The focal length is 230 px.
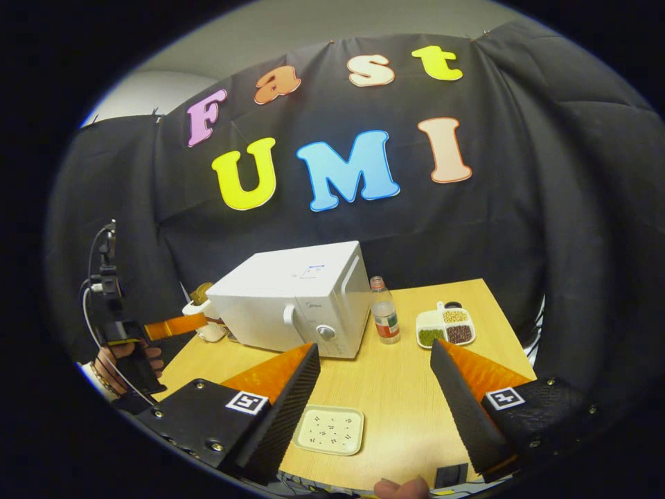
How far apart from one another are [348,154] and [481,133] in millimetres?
498

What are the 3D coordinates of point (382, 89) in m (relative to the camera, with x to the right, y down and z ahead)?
(0.147, -0.692, 0.623)

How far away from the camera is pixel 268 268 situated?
0.625 m

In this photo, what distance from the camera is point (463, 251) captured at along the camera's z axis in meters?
0.701

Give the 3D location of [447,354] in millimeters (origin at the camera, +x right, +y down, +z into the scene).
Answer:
(66, 72, 105)

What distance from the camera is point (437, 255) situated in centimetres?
73.7

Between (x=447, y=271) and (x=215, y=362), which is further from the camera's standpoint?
(x=447, y=271)

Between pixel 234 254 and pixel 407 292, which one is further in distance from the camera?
pixel 234 254

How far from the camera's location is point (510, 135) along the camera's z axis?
0.504 m

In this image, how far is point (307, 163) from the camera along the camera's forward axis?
0.771 metres

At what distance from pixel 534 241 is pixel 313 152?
910 mm

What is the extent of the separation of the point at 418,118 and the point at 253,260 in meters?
0.808

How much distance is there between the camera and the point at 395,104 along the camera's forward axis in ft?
2.057

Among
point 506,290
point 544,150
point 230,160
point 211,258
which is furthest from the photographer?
point 211,258

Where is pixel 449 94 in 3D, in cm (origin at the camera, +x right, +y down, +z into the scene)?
(39.4, -67.4, 55.2)

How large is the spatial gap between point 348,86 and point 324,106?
5.38 inches

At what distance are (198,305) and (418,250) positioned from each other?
845 mm

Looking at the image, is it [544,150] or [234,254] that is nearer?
[544,150]

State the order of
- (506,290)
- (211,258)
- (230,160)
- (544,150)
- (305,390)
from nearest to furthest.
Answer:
(305,390)
(544,150)
(506,290)
(230,160)
(211,258)

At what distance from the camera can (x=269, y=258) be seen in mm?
717

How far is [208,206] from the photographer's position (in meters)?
0.910

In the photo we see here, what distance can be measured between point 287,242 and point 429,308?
0.596 m

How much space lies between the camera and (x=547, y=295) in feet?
1.598
